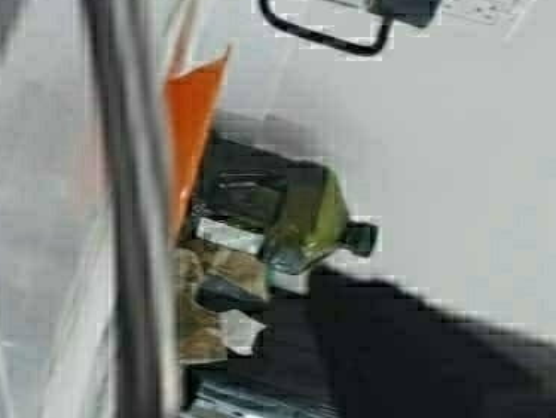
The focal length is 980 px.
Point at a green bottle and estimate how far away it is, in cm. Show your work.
Pixel: (269, 206)
Edge pixels: (271, 267), (300, 163)
Apparent size = √((300 − 271)² + (267 − 163)²) = 108 px
True size ≈ 13.2 cm
Distance from the camera = focal length × true size ÷ apparent size = 980 × 13.2 ÷ 108 = 119.8 cm
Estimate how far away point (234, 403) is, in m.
1.619
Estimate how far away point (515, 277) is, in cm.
135.6
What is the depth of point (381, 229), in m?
1.337
